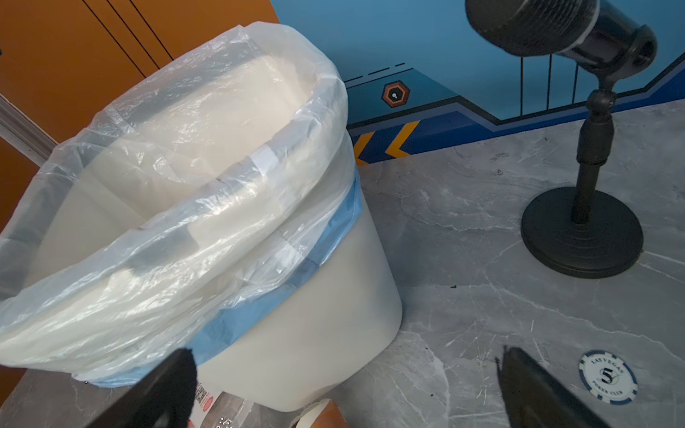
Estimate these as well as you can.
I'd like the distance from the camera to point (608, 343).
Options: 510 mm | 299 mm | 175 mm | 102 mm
299 mm
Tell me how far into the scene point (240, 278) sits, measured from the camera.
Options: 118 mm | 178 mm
178 mm
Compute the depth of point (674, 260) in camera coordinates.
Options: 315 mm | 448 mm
315 mm
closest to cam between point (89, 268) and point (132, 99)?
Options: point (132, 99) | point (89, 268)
point (89, 268)
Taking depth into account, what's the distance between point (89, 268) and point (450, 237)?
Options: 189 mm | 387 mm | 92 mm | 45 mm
387 mm
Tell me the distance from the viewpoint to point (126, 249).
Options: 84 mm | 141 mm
141 mm
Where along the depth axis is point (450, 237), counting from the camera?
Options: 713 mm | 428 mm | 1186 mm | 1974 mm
428 mm
